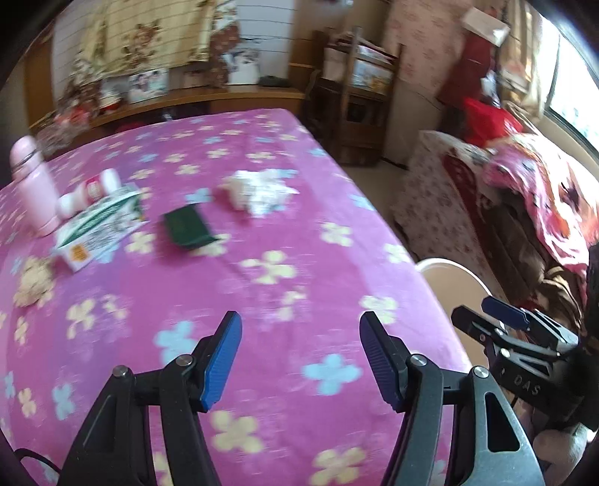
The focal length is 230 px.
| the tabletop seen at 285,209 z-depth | 28.5cm |
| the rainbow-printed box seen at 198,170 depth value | not in the image |
